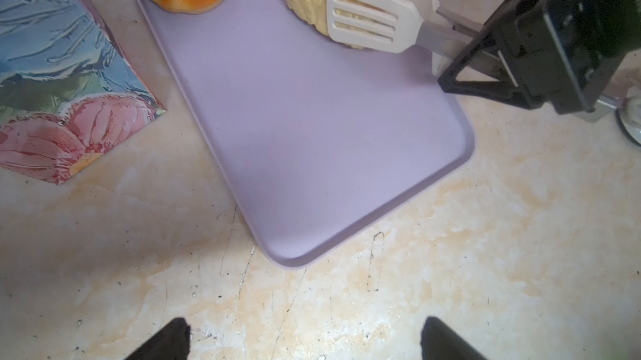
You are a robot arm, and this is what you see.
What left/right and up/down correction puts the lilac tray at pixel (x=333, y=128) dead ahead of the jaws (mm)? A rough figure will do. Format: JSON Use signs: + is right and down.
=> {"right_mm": 34, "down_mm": -33}
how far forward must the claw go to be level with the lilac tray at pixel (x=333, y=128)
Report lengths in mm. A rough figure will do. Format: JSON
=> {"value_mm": 198}
